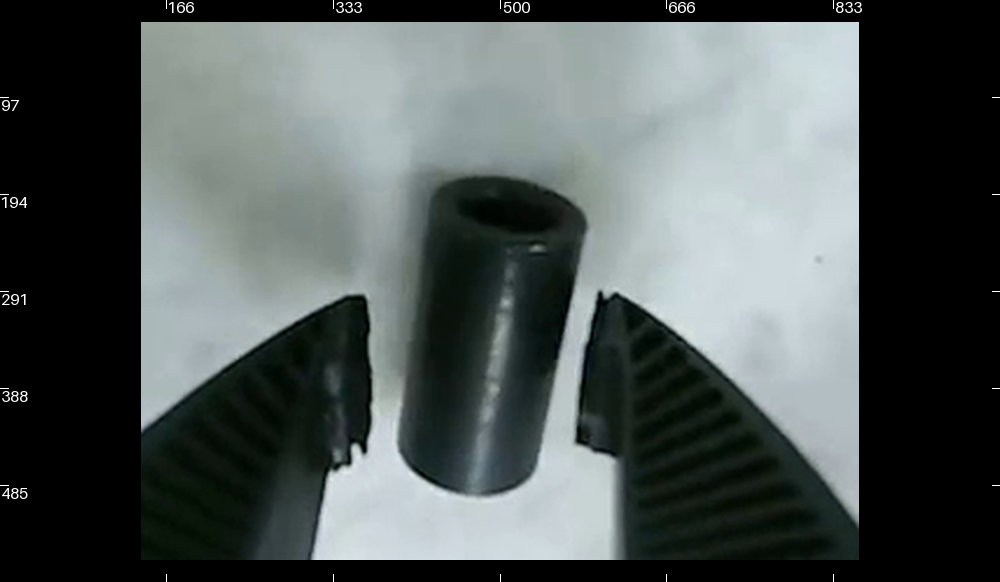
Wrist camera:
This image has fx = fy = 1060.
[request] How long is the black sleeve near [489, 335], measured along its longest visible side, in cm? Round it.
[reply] Approx. 4 cm.
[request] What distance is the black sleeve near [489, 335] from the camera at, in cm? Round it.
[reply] Approx. 12 cm.
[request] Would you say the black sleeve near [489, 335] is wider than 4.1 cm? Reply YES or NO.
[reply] NO.
